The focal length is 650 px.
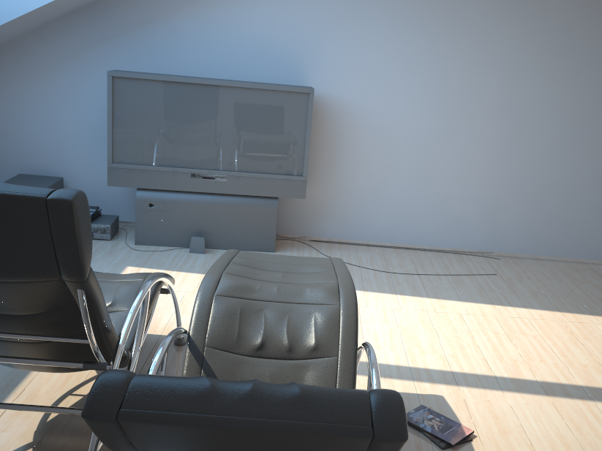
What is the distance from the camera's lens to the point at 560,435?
10.4ft

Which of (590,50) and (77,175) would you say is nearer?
(590,50)

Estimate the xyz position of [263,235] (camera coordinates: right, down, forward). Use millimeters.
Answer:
(-327, 84, 5728)

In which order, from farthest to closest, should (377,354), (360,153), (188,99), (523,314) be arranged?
(360,153)
(188,99)
(523,314)
(377,354)

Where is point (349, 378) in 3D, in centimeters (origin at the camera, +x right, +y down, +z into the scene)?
(20, 62, 262)

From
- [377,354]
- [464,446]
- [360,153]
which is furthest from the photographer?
[360,153]

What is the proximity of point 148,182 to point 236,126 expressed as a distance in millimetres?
887

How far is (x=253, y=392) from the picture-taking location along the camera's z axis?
59.8 inches

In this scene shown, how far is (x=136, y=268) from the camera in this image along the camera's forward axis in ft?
16.7

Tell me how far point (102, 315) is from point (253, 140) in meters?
3.29

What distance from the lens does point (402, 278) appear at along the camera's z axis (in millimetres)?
5338

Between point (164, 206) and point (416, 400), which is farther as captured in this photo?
point (164, 206)

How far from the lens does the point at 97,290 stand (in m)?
2.34

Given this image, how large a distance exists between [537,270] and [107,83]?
425 centimetres

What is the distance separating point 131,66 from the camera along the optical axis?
587cm

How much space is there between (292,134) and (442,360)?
249cm

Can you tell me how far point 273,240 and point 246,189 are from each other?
0.51 metres

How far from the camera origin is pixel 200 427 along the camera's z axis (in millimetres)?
1465

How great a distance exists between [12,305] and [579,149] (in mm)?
5192

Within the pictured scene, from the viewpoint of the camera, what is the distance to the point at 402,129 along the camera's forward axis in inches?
234

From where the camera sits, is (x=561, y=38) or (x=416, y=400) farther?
(x=561, y=38)

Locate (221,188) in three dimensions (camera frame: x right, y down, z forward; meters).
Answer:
(-0.69, -0.32, 5.64)

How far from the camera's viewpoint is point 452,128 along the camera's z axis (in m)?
5.92
